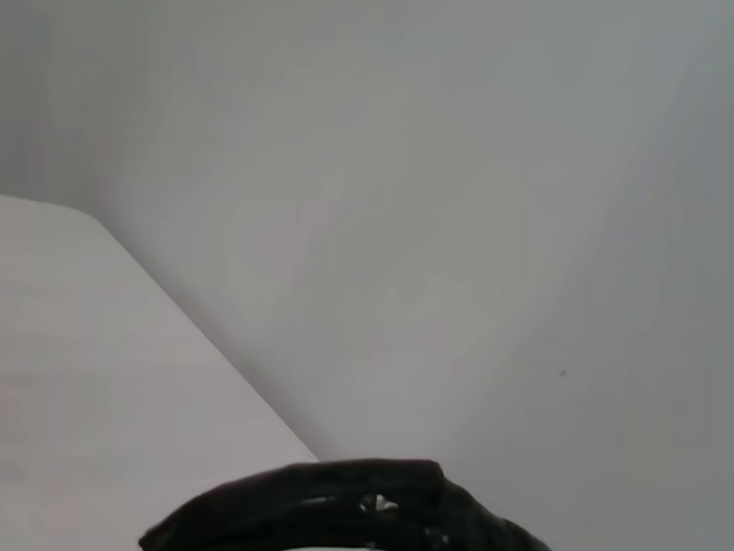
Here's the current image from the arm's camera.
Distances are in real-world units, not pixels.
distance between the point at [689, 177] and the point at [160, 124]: 17.8 inches
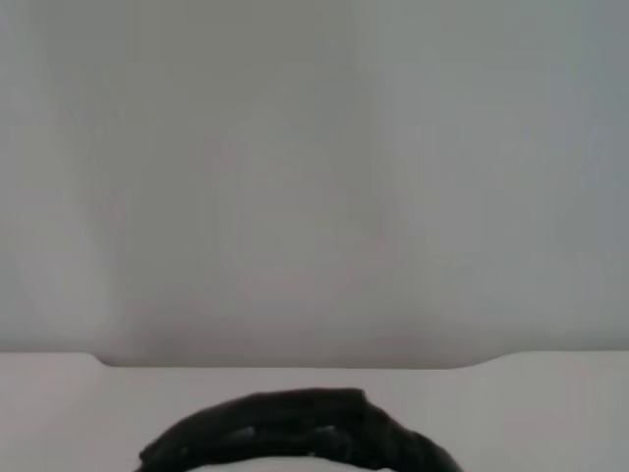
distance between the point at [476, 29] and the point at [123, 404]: 14.7 inches
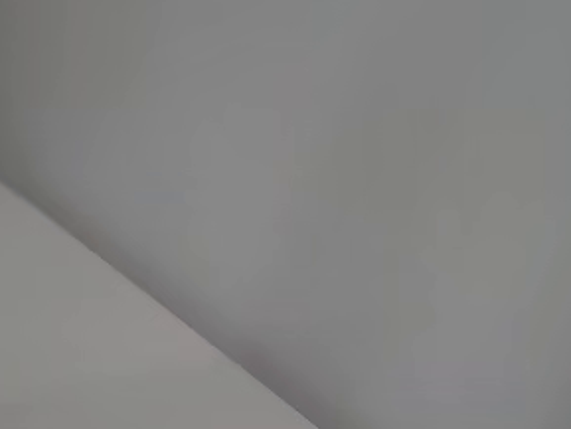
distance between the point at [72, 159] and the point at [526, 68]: 12.9 inches
